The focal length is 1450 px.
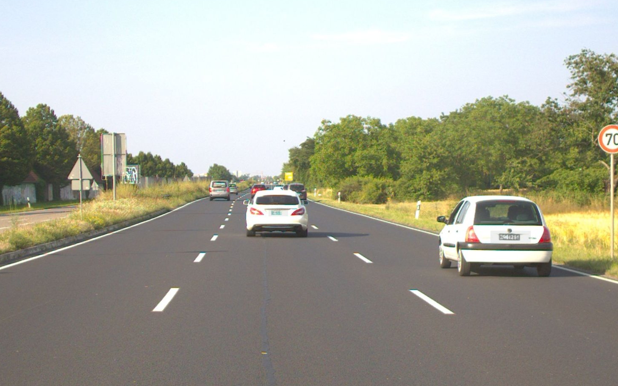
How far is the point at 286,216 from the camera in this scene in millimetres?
42523

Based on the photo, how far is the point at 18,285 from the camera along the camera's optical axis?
22.0 meters

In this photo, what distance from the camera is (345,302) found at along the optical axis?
19259 millimetres

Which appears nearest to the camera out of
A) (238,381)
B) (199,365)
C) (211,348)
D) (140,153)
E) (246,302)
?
(238,381)

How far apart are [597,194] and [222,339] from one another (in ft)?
196

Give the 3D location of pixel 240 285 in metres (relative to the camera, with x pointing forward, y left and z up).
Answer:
(22.47, 1.06, -1.42)

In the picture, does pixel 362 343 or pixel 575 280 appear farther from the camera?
pixel 575 280

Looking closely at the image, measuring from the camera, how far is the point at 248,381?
11297 millimetres

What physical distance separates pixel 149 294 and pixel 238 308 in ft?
8.08

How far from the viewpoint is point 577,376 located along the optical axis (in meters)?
12.1

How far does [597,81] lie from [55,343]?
220 ft

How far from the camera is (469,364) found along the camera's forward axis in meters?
12.8

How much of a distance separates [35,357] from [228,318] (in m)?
4.19

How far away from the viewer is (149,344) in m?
14.1

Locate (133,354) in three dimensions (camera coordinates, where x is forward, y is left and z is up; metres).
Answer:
(13.10, 1.59, -1.45)

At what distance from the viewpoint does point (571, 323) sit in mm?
16435

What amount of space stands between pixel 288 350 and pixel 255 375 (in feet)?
6.29

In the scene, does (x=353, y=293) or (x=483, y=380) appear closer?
(x=483, y=380)

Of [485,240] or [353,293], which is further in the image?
[485,240]

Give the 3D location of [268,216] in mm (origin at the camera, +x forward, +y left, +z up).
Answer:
(42563, 1192, -695)

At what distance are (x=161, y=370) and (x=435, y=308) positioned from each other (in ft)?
23.2

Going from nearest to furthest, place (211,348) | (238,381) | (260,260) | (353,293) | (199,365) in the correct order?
(238,381), (199,365), (211,348), (353,293), (260,260)

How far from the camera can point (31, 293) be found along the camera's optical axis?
67.2 feet
